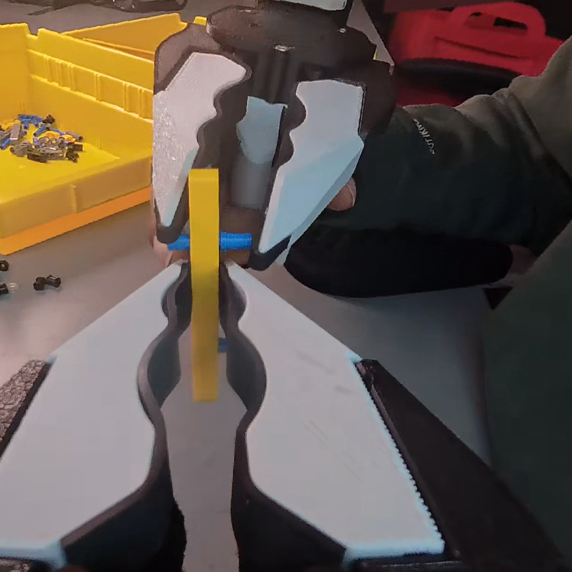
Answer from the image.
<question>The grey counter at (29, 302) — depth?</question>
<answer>30.6 centimetres</answer>
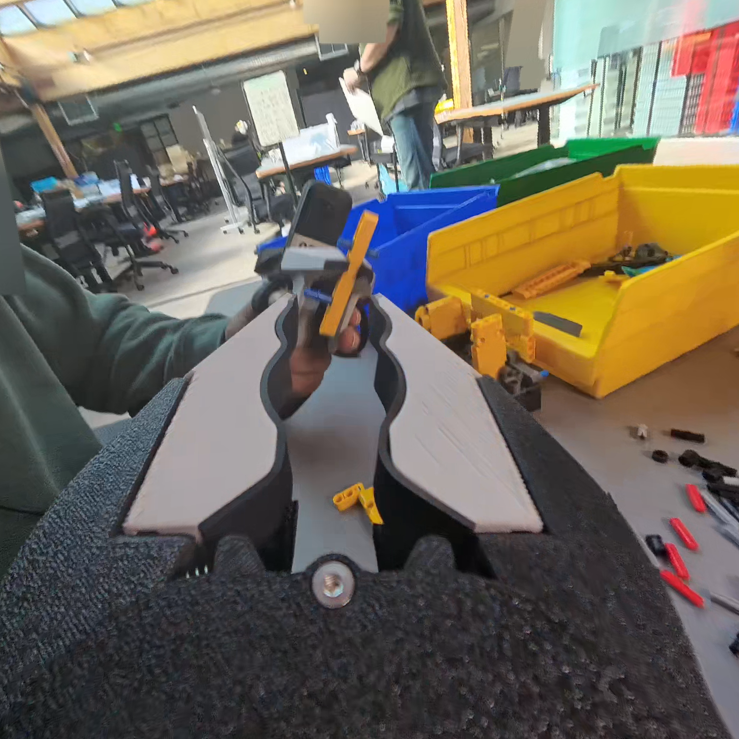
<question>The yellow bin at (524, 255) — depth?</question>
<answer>46.5 centimetres</answer>
